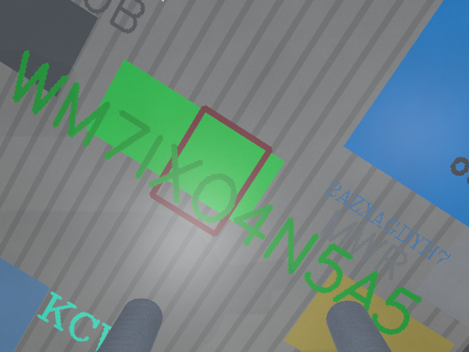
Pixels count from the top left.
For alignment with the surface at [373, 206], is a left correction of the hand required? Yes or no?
No

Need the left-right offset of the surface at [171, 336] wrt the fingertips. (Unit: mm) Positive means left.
+32

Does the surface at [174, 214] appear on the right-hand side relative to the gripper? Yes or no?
No

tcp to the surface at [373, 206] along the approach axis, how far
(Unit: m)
0.037

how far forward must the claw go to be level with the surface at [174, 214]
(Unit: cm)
3.9

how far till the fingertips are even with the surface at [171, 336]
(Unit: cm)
3.8

